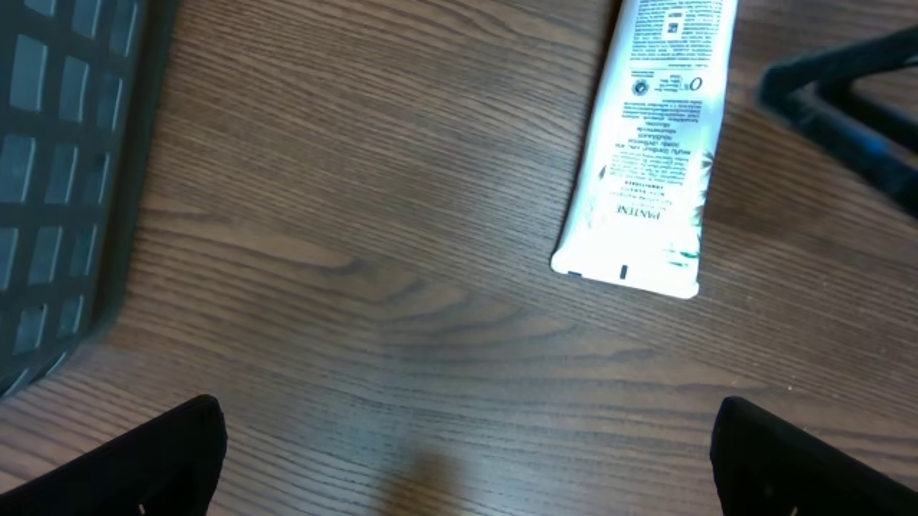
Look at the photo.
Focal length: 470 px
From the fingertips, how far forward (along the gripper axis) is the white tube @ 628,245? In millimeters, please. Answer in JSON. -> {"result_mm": 148}
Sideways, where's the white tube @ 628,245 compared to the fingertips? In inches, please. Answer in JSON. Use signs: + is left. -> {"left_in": -3.4}
